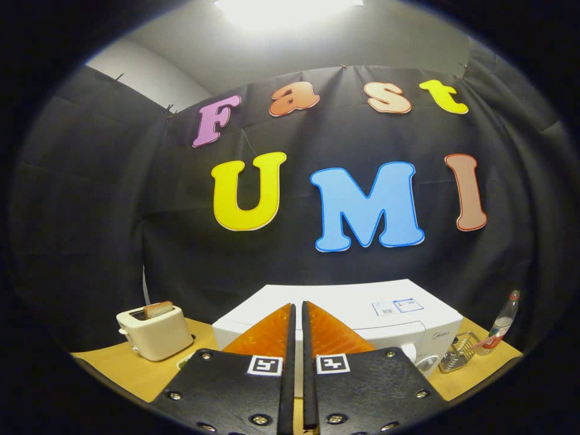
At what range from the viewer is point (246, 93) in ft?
2.610

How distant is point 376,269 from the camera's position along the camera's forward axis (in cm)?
52.6

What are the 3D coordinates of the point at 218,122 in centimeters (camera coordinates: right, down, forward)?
(-34.4, -51.9, 80.1)

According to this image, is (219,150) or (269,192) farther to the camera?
(219,150)

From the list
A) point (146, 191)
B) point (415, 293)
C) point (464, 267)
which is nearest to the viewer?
point (415, 293)

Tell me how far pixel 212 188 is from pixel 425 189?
0.750 m

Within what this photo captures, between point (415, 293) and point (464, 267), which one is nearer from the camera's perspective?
point (415, 293)

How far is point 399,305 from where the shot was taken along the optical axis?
291 mm

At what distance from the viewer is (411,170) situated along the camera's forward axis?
524mm

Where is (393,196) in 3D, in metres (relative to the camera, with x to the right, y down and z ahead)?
(0.309, -0.077, 0.533)

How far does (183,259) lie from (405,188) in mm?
866

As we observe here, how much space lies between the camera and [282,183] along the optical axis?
653mm

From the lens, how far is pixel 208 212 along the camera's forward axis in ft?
2.343

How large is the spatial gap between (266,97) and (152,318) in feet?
3.445

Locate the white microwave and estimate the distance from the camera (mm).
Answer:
(383, 309), 292 mm

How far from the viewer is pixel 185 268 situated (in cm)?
71.5

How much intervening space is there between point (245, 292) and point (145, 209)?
681mm

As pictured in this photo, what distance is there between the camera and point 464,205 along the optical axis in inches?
17.69
